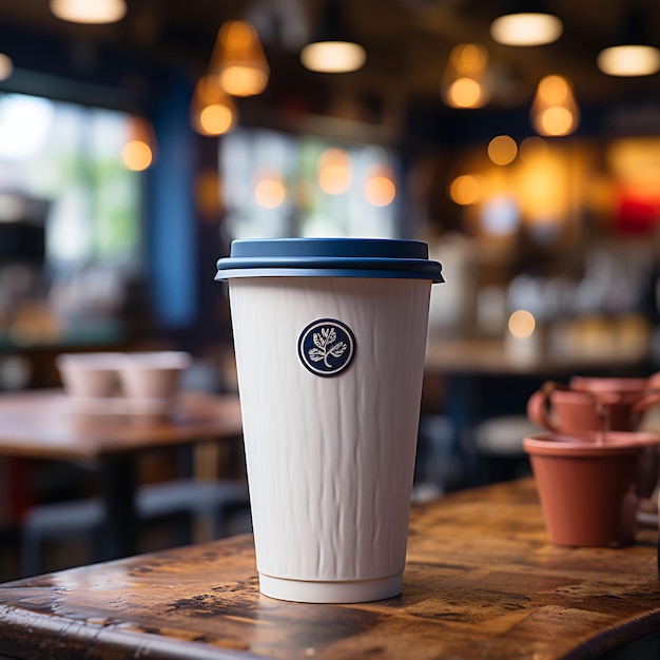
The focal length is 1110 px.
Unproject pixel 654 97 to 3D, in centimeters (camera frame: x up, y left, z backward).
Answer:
(216, -302, -1037)

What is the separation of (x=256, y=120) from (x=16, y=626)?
8.28 meters

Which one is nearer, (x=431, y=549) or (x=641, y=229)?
(x=431, y=549)

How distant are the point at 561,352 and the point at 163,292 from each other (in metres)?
3.60

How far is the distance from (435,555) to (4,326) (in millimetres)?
6000

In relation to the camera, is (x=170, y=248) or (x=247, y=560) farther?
(x=170, y=248)

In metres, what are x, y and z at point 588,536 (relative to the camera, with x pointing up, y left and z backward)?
(-0.20, -0.25, -1.08)

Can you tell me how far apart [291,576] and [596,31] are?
9.15 metres

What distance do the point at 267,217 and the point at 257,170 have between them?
0.39 meters

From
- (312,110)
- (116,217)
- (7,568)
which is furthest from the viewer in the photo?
(312,110)

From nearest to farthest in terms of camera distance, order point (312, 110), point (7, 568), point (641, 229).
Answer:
point (7, 568) → point (312, 110) → point (641, 229)

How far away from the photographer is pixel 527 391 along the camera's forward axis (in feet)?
18.3

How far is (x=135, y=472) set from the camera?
2707 millimetres

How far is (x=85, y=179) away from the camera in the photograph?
7773mm

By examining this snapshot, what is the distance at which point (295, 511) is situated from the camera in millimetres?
878

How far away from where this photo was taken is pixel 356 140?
1034 cm

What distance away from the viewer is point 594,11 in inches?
342

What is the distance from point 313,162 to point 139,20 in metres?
2.86

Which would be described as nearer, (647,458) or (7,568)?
(647,458)

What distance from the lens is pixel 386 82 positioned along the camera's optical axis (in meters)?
10.1

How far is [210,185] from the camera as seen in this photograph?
8281 millimetres

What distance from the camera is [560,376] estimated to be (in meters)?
5.00

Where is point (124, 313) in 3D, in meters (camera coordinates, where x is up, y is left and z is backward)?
(0.11, 1.40, -7.61)
